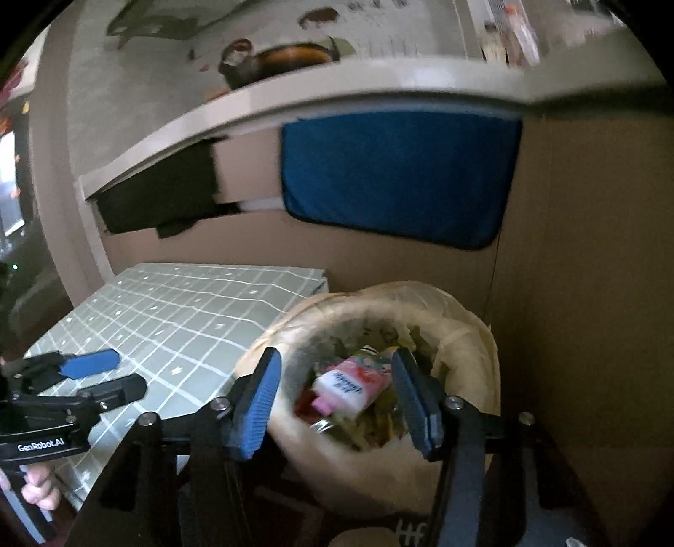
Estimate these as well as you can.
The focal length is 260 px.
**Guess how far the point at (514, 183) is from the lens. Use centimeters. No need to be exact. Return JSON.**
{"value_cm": 30}

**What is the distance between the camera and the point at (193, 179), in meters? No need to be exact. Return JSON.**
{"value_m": 0.45}

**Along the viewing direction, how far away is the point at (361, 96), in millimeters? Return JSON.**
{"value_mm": 305}

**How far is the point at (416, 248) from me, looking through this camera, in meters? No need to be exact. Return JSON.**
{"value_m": 0.41}

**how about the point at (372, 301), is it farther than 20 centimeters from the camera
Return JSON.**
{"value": true}

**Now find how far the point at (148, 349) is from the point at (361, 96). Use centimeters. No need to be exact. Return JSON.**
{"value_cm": 49}

